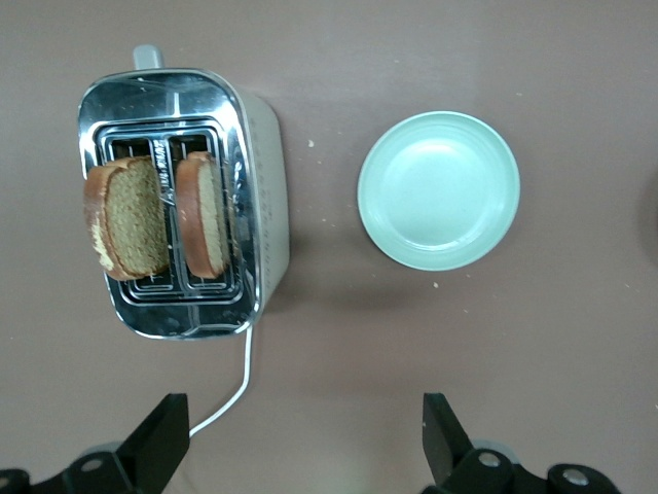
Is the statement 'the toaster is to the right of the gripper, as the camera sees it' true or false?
False.
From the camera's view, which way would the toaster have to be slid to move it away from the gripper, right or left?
Left.
